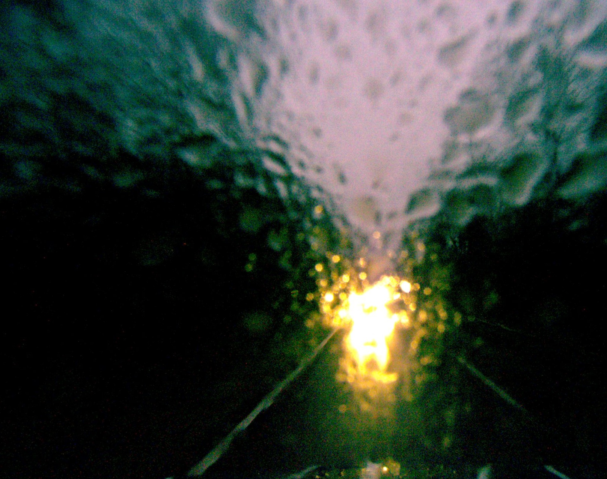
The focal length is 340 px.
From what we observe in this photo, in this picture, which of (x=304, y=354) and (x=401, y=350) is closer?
(x=401, y=350)

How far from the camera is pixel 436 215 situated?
6133cm

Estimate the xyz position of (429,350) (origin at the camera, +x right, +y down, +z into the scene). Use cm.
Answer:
(320, 283, 819)

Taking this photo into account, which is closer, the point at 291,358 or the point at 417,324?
the point at 291,358

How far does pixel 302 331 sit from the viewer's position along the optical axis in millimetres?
14715

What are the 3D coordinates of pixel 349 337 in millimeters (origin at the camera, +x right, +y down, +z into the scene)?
(1542, 3400, 11647)

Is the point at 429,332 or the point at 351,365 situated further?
the point at 429,332

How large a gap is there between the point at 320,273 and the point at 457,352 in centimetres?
4679

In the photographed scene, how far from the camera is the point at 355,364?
23.6ft

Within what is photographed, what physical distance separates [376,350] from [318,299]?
41.8m

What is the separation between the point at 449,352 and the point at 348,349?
2.83 metres

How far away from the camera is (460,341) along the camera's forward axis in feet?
31.4

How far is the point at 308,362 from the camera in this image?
7.86m

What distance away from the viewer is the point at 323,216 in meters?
61.4

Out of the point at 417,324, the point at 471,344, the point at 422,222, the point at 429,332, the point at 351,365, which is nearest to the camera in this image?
the point at 351,365

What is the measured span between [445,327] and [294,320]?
1037 cm

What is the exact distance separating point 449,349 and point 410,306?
22450 mm

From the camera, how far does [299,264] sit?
4662cm

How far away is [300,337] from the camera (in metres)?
13.2

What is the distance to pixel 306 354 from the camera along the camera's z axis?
9175 mm

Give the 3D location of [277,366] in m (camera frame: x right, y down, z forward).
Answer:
(-0.65, 3.00, 8.06)

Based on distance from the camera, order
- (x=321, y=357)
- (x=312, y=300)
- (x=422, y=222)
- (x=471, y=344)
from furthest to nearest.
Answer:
1. (x=422, y=222)
2. (x=312, y=300)
3. (x=471, y=344)
4. (x=321, y=357)

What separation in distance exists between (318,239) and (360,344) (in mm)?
51737
